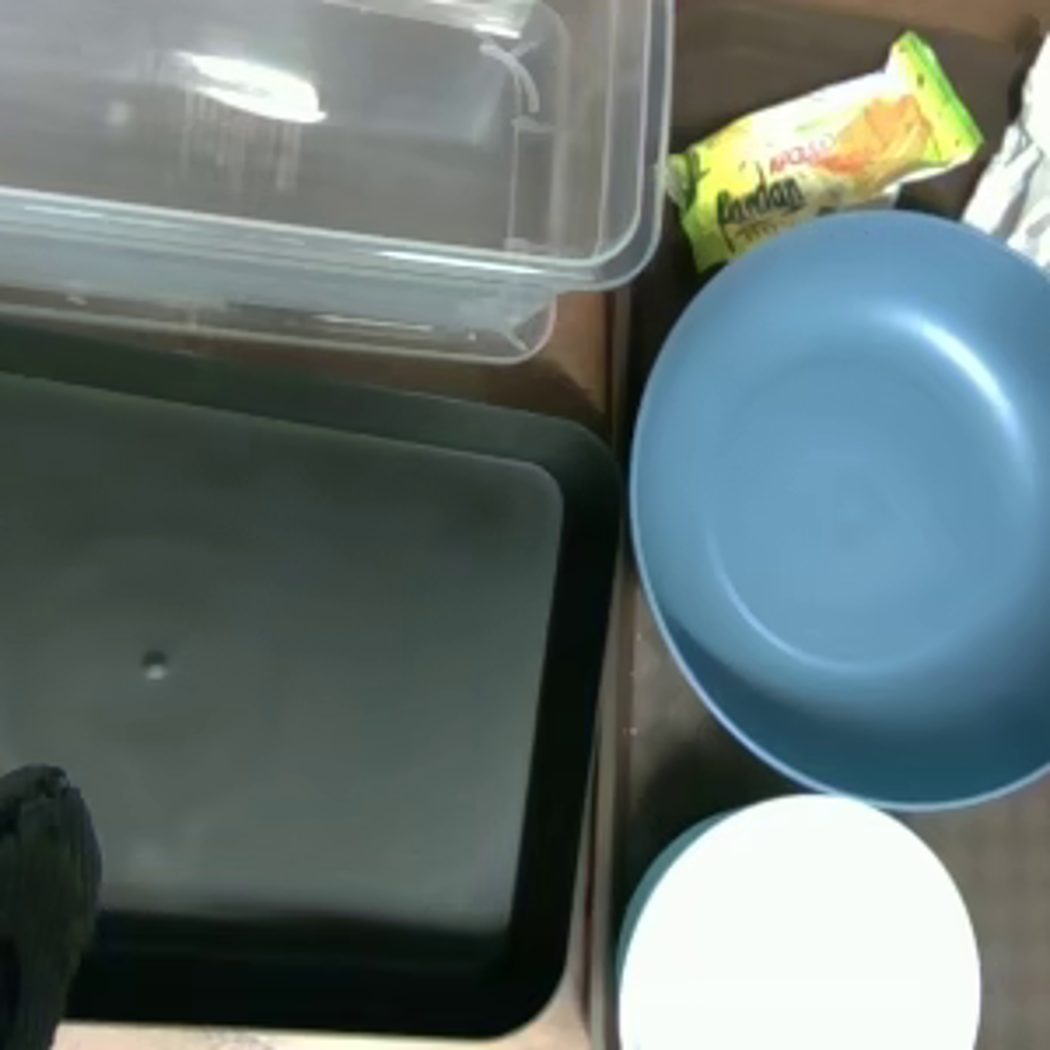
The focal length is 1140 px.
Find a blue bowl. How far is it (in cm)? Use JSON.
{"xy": [901, 502], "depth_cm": 42.5}
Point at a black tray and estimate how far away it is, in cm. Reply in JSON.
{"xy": [5, 544], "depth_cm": 34.8}
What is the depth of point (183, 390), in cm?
36.8
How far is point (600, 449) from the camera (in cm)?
37.6
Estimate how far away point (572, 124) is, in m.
0.401
